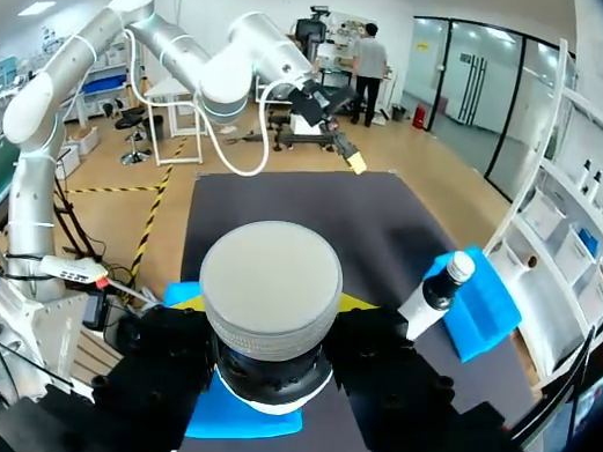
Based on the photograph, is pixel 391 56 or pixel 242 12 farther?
pixel 391 56

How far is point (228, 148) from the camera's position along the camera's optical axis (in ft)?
7.749

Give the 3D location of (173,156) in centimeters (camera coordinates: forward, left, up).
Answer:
(209.5, 125.6, 66.5)

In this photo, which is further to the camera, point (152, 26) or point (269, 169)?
point (269, 169)

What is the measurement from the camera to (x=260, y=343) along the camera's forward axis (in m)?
0.064

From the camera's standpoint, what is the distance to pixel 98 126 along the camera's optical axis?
2.487 metres

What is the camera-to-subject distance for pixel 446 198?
2240 millimetres

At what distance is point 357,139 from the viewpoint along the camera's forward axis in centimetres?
296.8

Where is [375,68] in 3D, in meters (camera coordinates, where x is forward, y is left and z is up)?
(2.686, -1.043, 2.075)

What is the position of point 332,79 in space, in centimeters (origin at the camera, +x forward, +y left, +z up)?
(352.1, -56.1, 241.9)

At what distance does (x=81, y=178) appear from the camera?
5.372 ft

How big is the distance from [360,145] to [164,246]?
8.039 feet

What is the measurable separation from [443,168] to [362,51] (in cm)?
187.8

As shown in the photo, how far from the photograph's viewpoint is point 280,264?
0.072m

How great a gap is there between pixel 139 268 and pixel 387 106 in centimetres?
462.0

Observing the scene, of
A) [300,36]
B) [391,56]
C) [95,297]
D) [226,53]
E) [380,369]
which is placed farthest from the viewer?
[391,56]

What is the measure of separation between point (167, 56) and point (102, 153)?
2560mm

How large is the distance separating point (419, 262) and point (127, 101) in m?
4.033

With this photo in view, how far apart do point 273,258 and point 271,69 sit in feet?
1.362

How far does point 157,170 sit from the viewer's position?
1.892m

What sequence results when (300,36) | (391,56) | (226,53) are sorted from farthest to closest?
(391,56) > (300,36) > (226,53)

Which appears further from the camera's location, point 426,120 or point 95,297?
point 426,120

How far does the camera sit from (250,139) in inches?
100.53
